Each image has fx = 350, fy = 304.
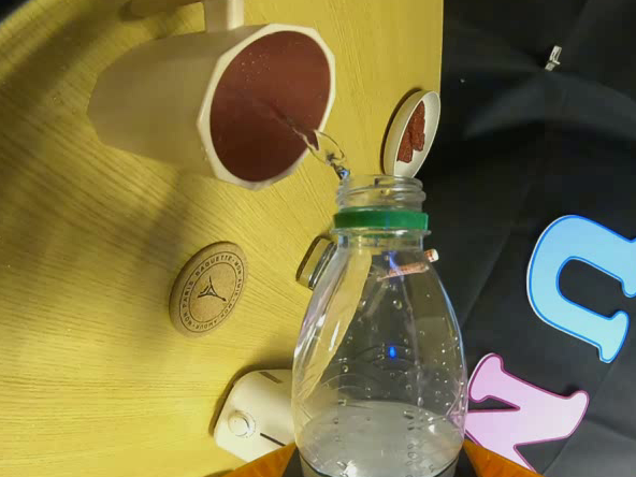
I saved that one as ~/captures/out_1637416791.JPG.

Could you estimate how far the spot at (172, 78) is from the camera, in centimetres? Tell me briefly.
Somewhere near 10.9 centimeters.
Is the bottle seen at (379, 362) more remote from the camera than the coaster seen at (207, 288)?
No
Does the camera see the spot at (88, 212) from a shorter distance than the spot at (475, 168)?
Yes
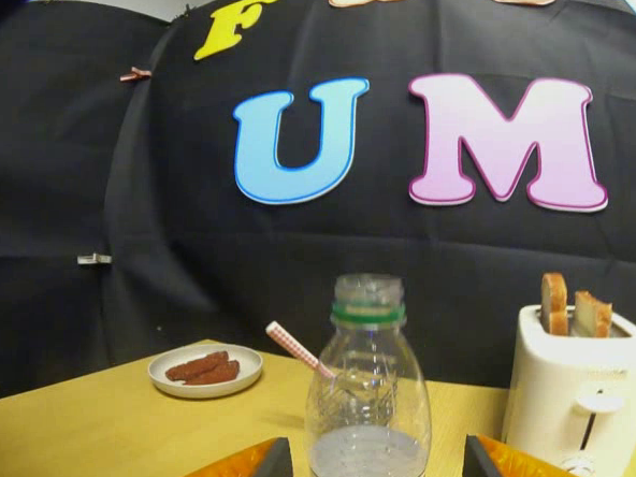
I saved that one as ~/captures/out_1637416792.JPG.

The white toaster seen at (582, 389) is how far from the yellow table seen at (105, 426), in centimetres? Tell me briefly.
Around 58.1 centimeters.
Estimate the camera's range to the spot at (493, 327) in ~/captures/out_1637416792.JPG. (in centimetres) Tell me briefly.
Around 49.2 centimeters.
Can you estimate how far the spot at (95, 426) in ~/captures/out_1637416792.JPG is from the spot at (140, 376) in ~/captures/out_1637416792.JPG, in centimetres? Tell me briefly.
About 23.1 centimeters apart.
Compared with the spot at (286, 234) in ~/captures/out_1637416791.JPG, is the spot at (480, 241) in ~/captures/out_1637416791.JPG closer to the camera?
No
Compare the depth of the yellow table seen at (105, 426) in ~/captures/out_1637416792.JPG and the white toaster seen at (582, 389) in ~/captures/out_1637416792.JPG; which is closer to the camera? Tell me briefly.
Closer: the white toaster
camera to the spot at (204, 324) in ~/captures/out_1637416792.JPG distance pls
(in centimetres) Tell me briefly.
Around 83.6 centimeters.
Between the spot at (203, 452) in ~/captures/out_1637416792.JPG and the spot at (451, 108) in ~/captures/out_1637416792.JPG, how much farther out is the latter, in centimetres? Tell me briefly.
I'd say 24.9 centimeters.
